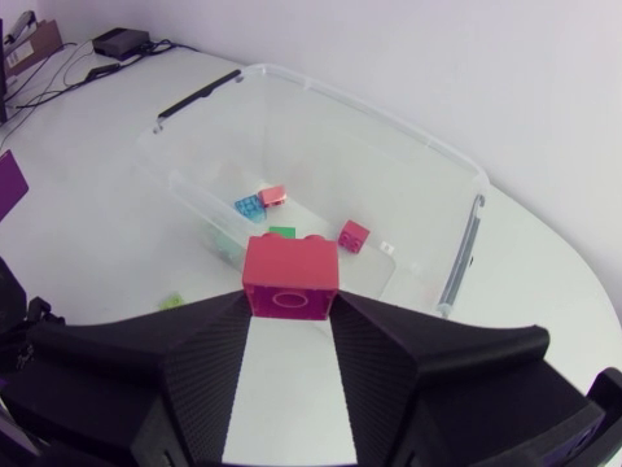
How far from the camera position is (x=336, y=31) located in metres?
0.464

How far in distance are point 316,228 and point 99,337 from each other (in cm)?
36.1

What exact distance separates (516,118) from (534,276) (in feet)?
0.891

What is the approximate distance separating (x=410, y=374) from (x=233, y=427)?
295 millimetres

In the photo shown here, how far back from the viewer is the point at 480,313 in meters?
0.354

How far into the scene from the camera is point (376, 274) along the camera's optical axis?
0.371 m

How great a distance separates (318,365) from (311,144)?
0.823ft

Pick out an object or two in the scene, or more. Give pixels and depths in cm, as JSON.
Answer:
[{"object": "blue brick", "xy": [249, 205], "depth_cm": 37.5}, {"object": "pink brick", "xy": [354, 236], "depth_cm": 35.9}, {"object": "container", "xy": [410, 196], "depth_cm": 30.4}]

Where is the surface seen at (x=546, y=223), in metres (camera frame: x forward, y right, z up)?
(0.479, 0.501, 0.013)

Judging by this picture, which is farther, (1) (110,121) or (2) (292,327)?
(1) (110,121)

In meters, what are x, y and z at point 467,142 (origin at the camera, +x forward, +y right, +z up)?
(0.486, 0.300, 0.169)

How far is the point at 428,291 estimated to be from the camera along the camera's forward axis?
367 millimetres

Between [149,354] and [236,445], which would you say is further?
[236,445]

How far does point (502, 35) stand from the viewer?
30.6cm

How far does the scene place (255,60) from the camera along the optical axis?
61.4 centimetres

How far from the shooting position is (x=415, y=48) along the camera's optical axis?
1.355 feet

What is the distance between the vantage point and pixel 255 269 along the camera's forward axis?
0.094 meters

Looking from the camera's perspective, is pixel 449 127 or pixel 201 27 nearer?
pixel 449 127
